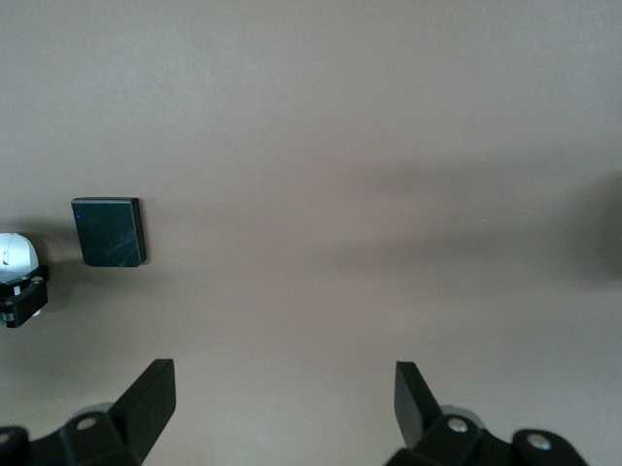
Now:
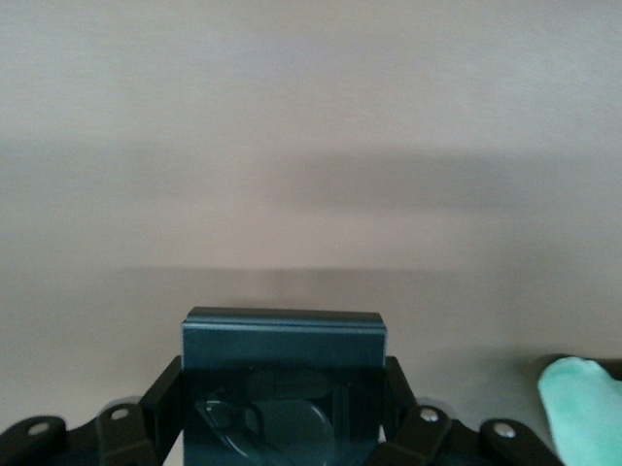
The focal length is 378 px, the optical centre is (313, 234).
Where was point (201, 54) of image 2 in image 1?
[461, 20]
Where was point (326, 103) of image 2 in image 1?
[523, 35]
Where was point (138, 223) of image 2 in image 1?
[424, 113]
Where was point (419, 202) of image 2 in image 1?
[574, 82]
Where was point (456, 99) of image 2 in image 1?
[595, 20]
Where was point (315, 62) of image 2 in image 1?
[518, 14]
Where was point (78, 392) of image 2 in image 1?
[383, 217]
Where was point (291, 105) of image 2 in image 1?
[505, 39]
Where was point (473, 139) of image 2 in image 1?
[606, 41]
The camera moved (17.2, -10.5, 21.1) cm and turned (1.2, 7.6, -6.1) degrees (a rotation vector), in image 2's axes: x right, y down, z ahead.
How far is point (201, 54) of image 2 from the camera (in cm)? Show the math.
Same point in image 1: (461, 20)
Lens distortion: small
Corrected for the turn = (461, 20) rotated by (-1.2, -7.6, 6.1) degrees = (424, 53)
Parallax in x = 424 − 201 = 223 px
Pixels from centre = 424 − 313 = 111 px
Depth = (focal length × move right − pixels from centre × move ahead) ÷ parallax = (378 × 17.2 − 111 × 21.1) ÷ 223 = (6501.6 − 2342.1) ÷ 223 = 4159.5 ÷ 223 = 18.7 cm
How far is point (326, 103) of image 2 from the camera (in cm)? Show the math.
Same point in image 1: (523, 35)
Lens distortion: small
Corrected for the turn = (523, 35) rotated by (-1.2, -7.6, 6.1) degrees = (478, 76)
Parallax in x = 478 − 326 = 152 px
Pixels from centre = 478 − 313 = 165 px
Depth = (focal length × move right − pixels from centre × move ahead) ÷ parallax = (378 × 17.2 − 165 × 21.1) ÷ 152 = (6501.6 − 3481.5) ÷ 152 = 3020.1 ÷ 152 = 19.9 cm
